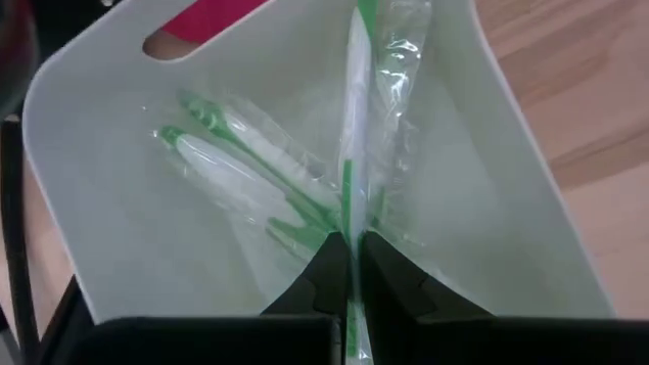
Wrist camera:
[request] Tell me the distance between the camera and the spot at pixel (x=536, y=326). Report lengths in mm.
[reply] 34 mm.
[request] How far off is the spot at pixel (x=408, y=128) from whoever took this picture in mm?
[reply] Roughly 153 mm from the viewpoint.
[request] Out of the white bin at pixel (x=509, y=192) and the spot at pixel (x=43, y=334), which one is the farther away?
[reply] The spot at pixel (x=43, y=334) is more distant.
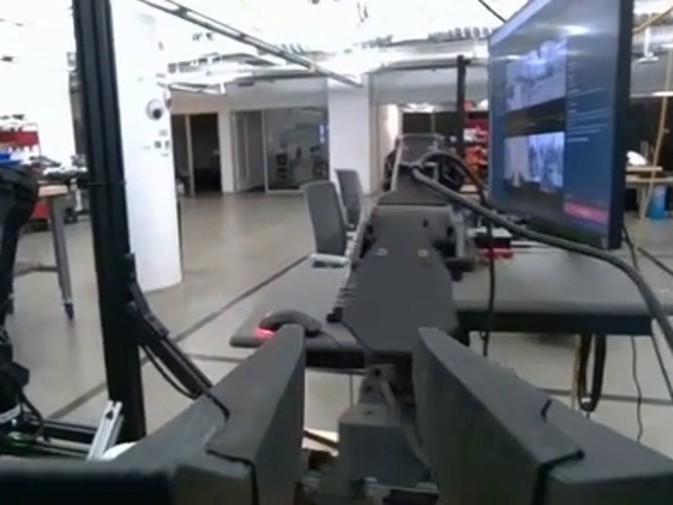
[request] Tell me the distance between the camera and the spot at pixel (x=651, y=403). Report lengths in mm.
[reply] 2654 mm.
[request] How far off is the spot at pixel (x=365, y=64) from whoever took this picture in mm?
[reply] Roughly 5056 mm from the viewpoint.
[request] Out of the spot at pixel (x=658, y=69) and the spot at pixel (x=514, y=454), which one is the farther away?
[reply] The spot at pixel (x=658, y=69) is more distant.
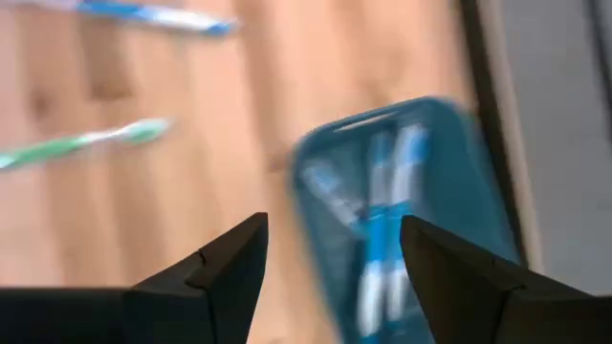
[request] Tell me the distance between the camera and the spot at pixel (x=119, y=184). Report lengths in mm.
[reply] 257 mm.
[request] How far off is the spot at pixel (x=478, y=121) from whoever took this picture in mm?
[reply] Roughly 318 mm from the viewpoint.
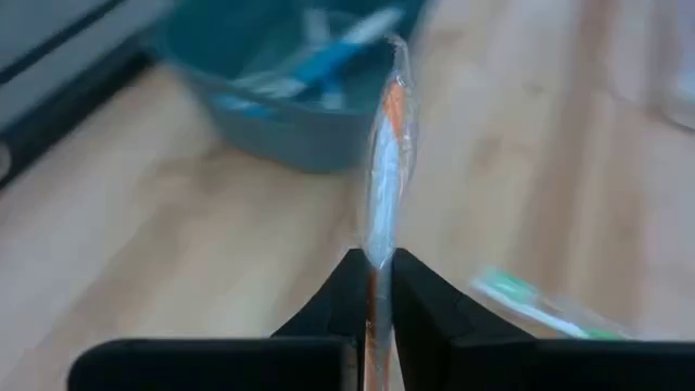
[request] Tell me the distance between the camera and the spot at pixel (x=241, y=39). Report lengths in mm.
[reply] 289 mm.
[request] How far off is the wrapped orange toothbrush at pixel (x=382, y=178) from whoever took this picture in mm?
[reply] Roughly 110 mm from the viewpoint.
